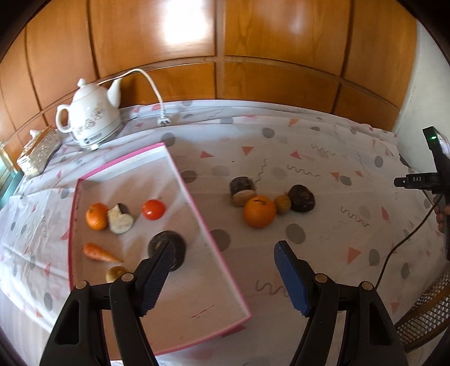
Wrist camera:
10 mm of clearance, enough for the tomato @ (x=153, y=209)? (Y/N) N
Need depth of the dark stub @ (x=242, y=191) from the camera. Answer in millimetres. About 222 mm.
